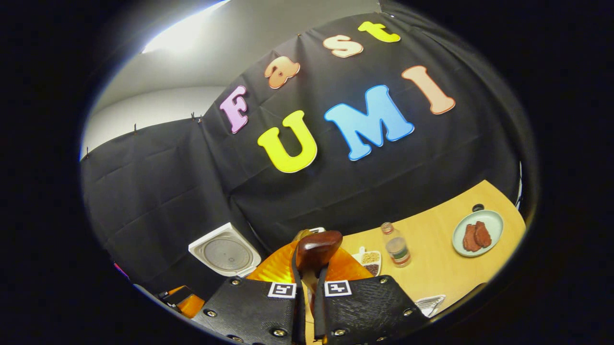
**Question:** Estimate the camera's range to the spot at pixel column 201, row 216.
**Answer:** 100.5 cm.

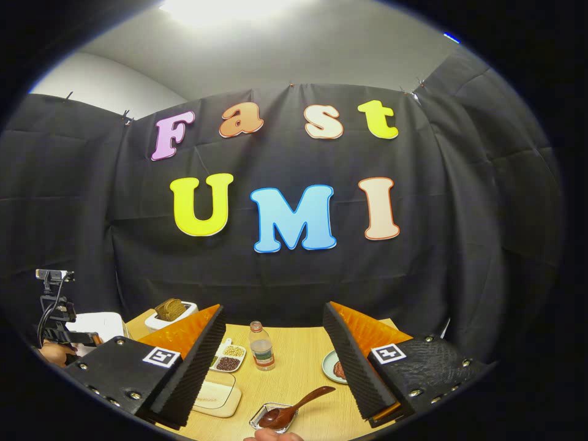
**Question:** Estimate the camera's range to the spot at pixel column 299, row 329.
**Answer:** 65.8 cm.

